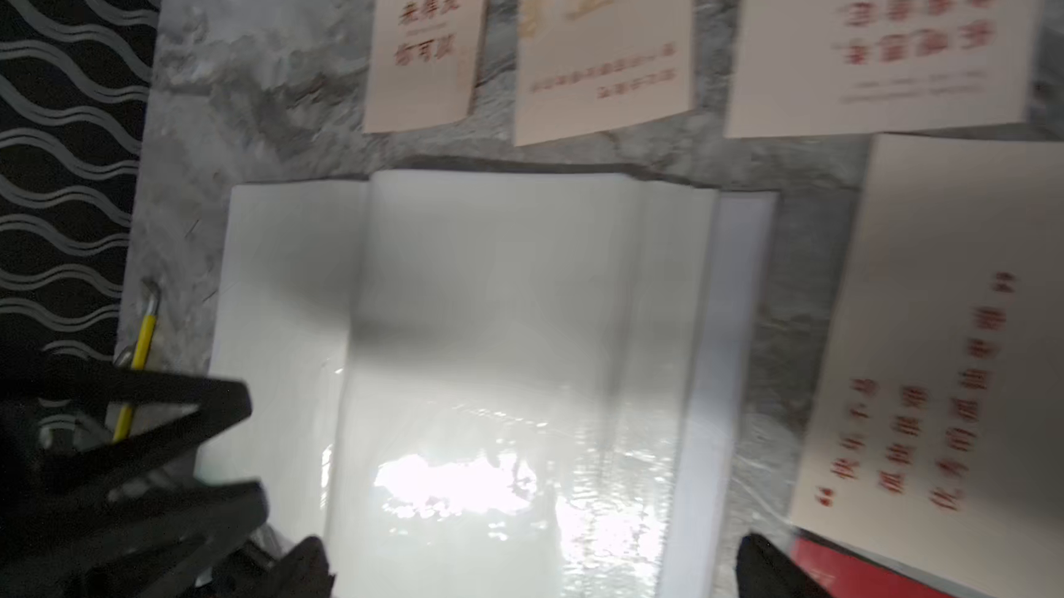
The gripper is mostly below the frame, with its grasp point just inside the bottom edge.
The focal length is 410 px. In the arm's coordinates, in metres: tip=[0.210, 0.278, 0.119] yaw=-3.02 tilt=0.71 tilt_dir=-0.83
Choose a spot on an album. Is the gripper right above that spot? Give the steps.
Album: pixel (506, 318)
Spot straight below the gripper: (641, 467)
Error right in the image ≈ -0.065 m
Error up in the image ≈ 0.065 m
Image right, in the arm's axes = (cos(yaw), sin(yaw)) = (cos(-3.02), sin(-3.02)) = (-0.993, -0.121)
Image up, in the arm's axes = (-sin(yaw), cos(yaw)) = (0.121, -0.993)
Move = error right × image right + error up × image up = -0.065 × (-0.993, -0.121) + 0.065 × (0.121, -0.993) = (0.072, -0.057) m
Target = tip + move = (0.210, 0.278) + (0.072, -0.057) = (0.282, 0.221) m
Length of the move = √(0.072² + (-0.057)²) = 0.092 m
Lined up (within 0.02 m)? 0.092 ≥ 0.02, so no
